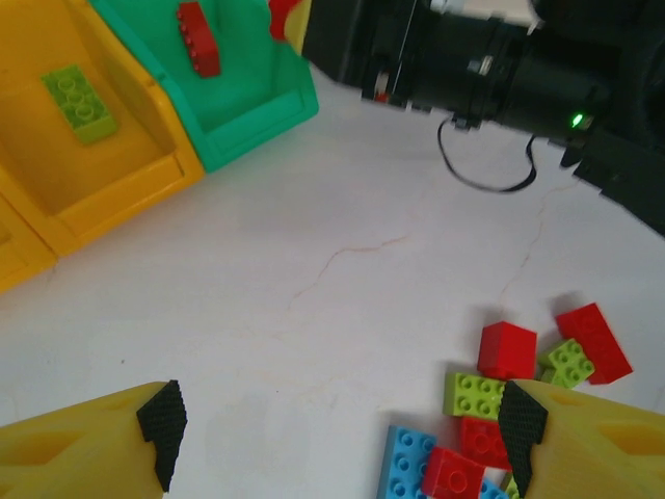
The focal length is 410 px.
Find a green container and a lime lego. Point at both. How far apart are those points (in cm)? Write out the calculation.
Green container: pixel (260, 109), depth: about 33.8 cm
Lime lego: pixel (80, 100), depth: about 33.6 cm
Difference across the image: about 15.0 cm
Depth difference = 33.8 - 33.6 = 0.2 cm
Distance = sqrt(difference across the image^2 + depth difference^2) = sqrt(15.0^2 + 0.2^2) = 15.0 cm
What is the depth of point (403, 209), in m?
0.385
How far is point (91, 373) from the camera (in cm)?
28.7
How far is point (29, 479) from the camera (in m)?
0.057
